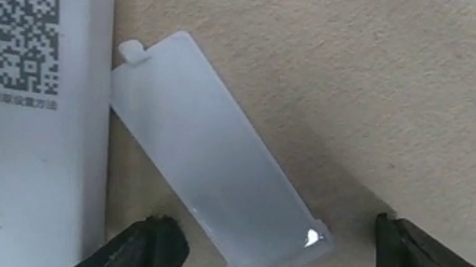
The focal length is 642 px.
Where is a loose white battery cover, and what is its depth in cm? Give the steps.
Location: (218, 158)
Edges: (169, 185), (253, 127)
Size in pixels = √((253 − 169)² + (185 − 127)²) = 102 px
True size ≈ 2.4 cm
Depth = focal length × true size ÷ size in pixels = 642 × 2.4 ÷ 102 = 15.1 cm
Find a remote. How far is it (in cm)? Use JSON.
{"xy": [5, 149], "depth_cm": 12.2}
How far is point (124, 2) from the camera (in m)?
0.133
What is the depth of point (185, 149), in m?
0.145
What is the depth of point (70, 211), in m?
0.128
